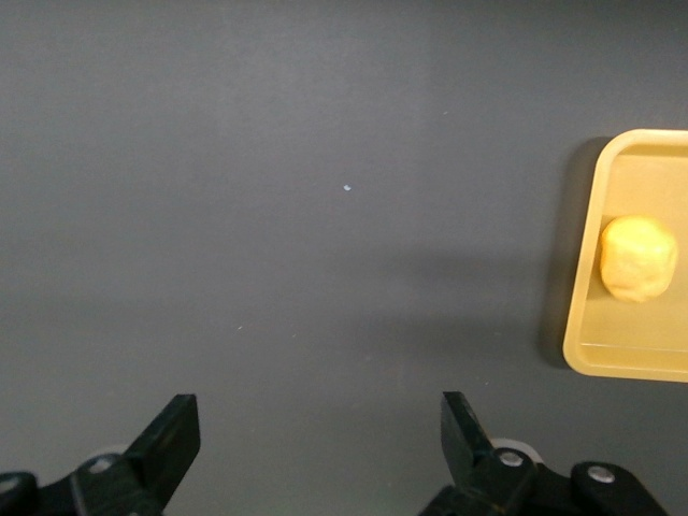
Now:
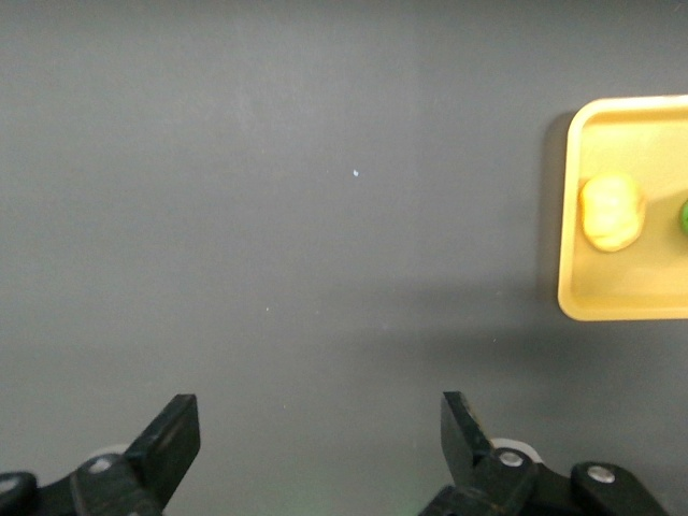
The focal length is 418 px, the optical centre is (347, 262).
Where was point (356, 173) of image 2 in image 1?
[348, 188]
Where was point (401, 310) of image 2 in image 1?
[386, 342]
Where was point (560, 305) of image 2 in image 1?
[565, 356]
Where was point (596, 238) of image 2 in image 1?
[614, 287]
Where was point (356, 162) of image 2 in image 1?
[350, 174]
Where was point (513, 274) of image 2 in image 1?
[515, 315]
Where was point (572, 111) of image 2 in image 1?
[604, 137]
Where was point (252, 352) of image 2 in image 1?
[220, 371]
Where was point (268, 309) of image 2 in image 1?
[240, 327]
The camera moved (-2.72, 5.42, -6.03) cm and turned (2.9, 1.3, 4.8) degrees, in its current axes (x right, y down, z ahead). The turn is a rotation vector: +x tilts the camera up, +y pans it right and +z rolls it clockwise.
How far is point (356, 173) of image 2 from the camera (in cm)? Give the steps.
Match in image 1: (348, 188)
Lens distortion: small
With the camera's turn undone = (348, 188) rotated by (-2.9, -1.3, -4.8) degrees = (333, 210)
Disparity in y = 210 - 173 = 37 px
Pixels from centre = 210 - 262 = -52 px
Depth = (focal length * move down - pixels from centre * move ahead) / disparity = (418 * 5.42 - (-52) * (-6.03)) / 37 = (2265.56 - 313.56) / 37 = 1952 / 37 = 52.8 cm
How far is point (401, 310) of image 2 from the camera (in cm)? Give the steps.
Match in image 1: (386, 342)
Lens distortion: small
With the camera's turn undone = (386, 342) rotated by (-2.9, -1.3, -4.8) degrees = (384, 361)
Disparity in y = 361 - 310 = 51 px
Pixels from centre = 361 - 262 = 99 px
Depth = (focal length * move down - pixels from centre * move ahead) / disparity = (418 * 5.42 - 99 * (-6.03)) / 51 = (2265.56 - (-596.97)) / 51 = 2862.53 / 51 = 56.1 cm
